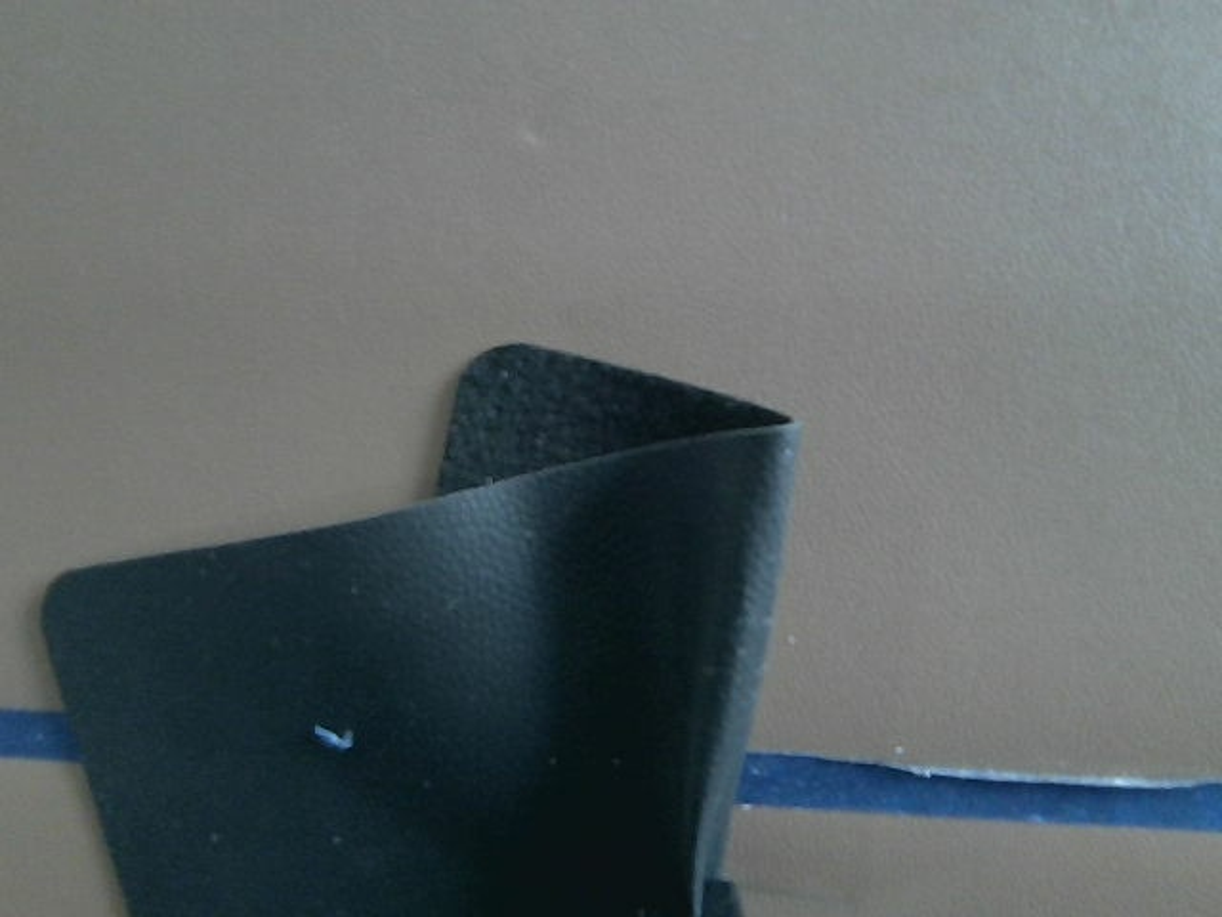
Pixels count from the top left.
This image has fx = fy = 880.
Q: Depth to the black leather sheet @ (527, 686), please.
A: It's about 5.9 inches away.
